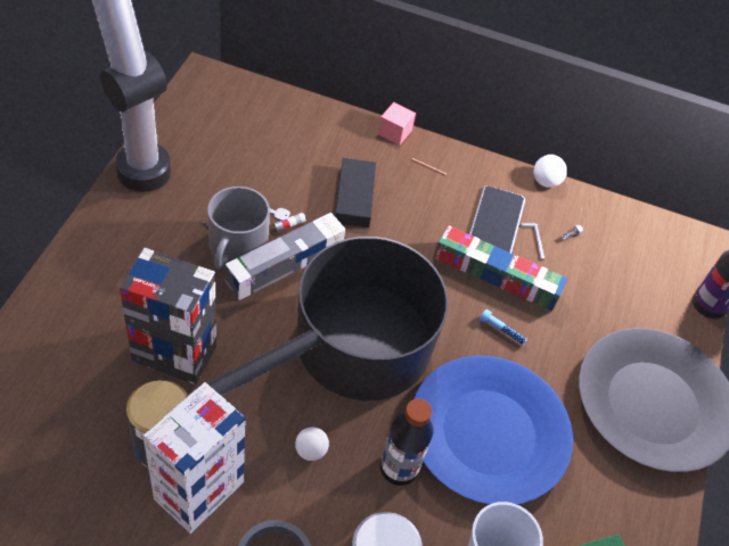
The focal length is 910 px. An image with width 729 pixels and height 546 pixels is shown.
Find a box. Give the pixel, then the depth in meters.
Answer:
(355, 192), 1.439 meters

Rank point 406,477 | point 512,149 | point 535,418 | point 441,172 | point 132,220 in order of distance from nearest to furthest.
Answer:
point 406,477
point 535,418
point 132,220
point 441,172
point 512,149

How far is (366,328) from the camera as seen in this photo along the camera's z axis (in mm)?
1317

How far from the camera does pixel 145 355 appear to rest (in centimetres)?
121.8

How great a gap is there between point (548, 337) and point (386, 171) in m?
0.388

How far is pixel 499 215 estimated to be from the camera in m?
1.470

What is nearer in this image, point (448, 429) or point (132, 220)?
point (448, 429)

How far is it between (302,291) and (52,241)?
1.302ft

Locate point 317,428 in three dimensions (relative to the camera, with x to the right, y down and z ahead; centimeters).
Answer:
(-6.1, 20.1, 118.1)

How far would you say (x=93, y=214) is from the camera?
1387 millimetres

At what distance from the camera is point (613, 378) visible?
1.316 meters

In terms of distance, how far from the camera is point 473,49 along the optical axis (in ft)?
5.236

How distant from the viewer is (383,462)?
1.172m

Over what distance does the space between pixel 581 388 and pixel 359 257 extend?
0.362m

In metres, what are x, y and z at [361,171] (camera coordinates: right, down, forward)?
(-0.005, -0.164, 1.468)

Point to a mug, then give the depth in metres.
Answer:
[237, 217], 1.402 metres

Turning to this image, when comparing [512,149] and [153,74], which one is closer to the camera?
[153,74]

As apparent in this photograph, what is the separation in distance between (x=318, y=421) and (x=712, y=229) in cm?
75.4

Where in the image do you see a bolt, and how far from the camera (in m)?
(501, 327), 1.334 m

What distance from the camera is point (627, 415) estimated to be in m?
1.282
